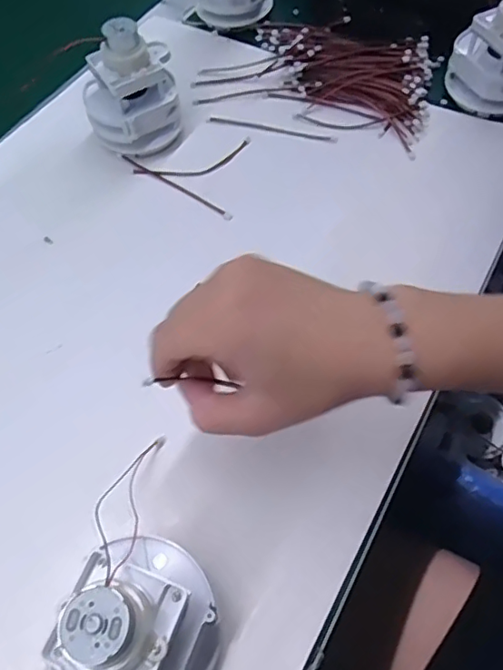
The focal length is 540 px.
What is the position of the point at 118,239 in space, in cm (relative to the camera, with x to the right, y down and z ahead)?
(-9.5, -6.8, 38.4)

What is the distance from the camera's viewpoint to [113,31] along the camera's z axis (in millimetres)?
363

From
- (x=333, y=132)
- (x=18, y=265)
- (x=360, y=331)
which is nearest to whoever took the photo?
(x=360, y=331)

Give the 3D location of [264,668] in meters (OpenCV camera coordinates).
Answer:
(0.006, 0.153, 0.247)

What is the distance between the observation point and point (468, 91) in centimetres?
42.3

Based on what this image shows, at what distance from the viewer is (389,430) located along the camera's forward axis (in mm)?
307

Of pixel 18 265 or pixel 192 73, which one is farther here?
pixel 192 73

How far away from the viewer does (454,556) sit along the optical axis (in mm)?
475

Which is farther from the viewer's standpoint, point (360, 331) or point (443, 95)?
point (443, 95)

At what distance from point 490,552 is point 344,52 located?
1.454ft

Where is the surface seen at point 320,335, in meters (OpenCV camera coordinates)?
(0.027, 0.000, 0.210)

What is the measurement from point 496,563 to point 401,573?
80 mm

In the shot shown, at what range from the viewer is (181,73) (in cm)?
46.9

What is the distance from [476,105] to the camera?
42.4 centimetres

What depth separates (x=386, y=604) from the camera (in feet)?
1.558

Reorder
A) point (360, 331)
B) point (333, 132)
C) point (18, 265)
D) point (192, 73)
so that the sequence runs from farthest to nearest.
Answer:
1. point (192, 73)
2. point (333, 132)
3. point (18, 265)
4. point (360, 331)

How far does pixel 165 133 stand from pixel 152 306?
5.59 inches

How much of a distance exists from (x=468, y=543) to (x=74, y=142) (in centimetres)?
46.5

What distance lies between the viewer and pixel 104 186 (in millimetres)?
398

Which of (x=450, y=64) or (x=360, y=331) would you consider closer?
(x=360, y=331)

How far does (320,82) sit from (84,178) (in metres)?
0.208

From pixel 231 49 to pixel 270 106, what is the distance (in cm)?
8.3

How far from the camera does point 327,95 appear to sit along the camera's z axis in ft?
1.454
